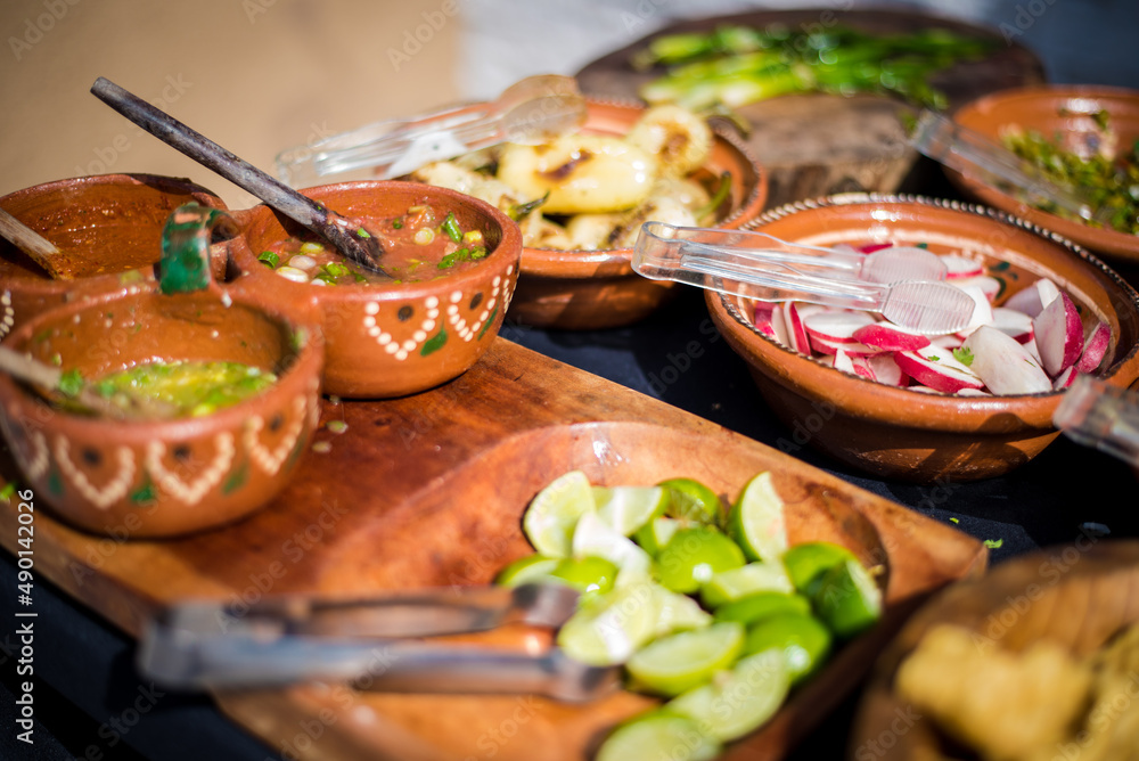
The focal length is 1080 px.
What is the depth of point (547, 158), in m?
0.630
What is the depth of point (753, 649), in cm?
39.0
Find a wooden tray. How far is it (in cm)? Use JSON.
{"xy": [834, 121], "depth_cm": 82.5}
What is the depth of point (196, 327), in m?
0.445
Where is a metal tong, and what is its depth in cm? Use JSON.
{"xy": [371, 643], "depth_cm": 36.1}
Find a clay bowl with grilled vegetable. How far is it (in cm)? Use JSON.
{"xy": [605, 205], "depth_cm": 61.7}
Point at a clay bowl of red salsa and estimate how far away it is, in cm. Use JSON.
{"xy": [403, 302], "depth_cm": 45.0}
